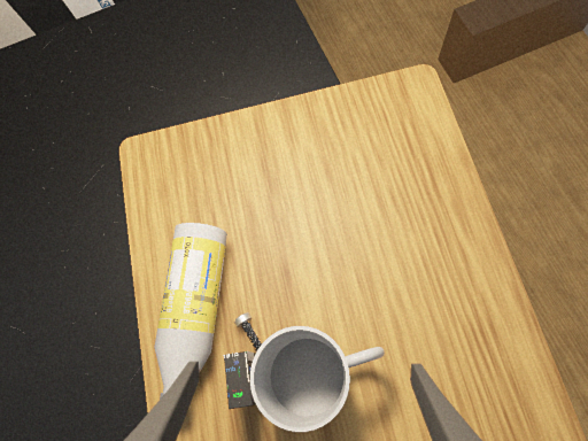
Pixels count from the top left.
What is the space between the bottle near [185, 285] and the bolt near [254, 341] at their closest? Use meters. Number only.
0.019
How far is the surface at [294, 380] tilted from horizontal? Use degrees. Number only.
0
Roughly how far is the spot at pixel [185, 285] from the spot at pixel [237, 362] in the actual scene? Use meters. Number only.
0.093
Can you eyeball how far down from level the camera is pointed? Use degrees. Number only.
71
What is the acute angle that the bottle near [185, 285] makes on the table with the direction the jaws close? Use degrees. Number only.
86
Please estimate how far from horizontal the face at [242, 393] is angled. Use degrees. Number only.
0
